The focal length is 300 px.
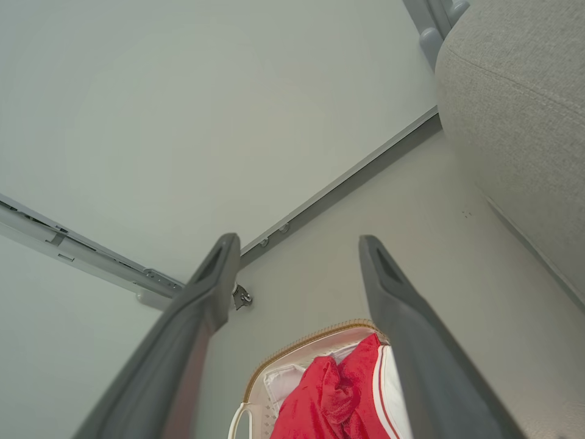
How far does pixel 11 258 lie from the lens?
24.75 inches

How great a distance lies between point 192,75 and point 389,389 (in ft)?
2.055

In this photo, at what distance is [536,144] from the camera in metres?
0.239

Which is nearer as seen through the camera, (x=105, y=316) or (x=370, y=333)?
(x=370, y=333)

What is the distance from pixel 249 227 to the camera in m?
0.870

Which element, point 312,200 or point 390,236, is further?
point 312,200

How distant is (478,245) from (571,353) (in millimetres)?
202

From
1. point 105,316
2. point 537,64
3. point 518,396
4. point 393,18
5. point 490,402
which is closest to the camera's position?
point 490,402

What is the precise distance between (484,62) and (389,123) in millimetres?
419

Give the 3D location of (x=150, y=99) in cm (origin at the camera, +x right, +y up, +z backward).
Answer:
(-29.4, 24.8, -61.1)

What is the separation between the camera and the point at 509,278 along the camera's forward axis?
1.536ft

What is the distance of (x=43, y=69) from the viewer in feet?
1.797

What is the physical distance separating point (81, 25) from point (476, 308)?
82.9 centimetres

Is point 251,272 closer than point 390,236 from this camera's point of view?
No

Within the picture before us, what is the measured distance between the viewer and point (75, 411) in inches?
22.72

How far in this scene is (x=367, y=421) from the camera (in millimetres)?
352

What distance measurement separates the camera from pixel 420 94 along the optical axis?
66.4 centimetres

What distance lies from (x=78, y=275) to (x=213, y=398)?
1.518 feet

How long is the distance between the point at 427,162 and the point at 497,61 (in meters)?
0.459

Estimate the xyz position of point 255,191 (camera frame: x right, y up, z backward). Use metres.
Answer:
(-0.097, 0.072, -0.787)

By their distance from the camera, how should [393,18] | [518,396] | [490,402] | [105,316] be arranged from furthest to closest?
[105,316] > [393,18] > [518,396] > [490,402]

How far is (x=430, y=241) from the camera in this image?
59.5cm

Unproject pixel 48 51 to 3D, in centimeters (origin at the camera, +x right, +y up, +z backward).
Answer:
(-45.4, 31.3, -53.1)
